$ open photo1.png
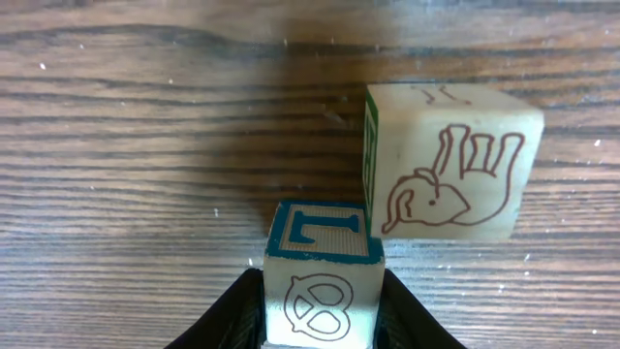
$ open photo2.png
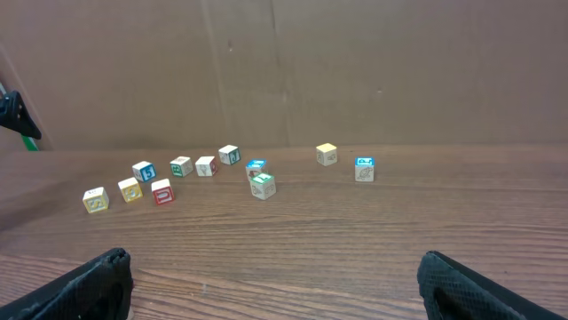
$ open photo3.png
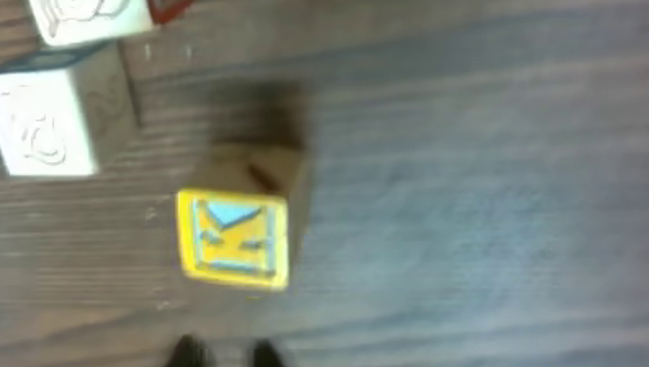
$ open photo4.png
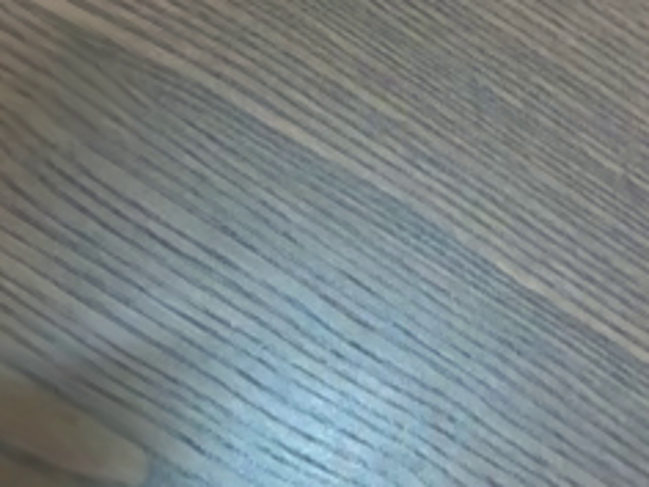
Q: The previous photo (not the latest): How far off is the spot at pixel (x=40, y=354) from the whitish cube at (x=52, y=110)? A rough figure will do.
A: 15 cm
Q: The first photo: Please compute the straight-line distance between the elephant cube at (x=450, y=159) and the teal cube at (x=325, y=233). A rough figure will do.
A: 4 cm
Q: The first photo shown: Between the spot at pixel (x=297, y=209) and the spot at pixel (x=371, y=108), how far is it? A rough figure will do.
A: 4 cm
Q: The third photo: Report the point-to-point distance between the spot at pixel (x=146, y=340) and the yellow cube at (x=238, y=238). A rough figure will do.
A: 10 cm
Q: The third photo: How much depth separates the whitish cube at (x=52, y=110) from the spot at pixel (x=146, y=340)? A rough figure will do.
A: 8 cm
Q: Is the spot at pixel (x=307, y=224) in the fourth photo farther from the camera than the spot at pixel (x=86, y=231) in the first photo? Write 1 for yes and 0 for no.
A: 1
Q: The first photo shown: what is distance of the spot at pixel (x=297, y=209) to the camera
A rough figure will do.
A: 9 cm
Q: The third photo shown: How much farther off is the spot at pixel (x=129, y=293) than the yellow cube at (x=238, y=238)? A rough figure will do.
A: 6 cm
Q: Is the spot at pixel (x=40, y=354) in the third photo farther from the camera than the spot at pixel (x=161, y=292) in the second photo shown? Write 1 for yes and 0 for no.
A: 0
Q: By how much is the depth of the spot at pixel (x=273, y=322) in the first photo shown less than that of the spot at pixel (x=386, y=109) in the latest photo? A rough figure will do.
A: 17 cm
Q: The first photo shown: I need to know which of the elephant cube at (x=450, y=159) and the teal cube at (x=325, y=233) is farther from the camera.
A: the teal cube
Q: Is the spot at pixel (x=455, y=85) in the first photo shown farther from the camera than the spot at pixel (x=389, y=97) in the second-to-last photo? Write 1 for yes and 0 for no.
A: 0
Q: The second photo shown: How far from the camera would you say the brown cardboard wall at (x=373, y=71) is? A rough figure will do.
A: 54 cm
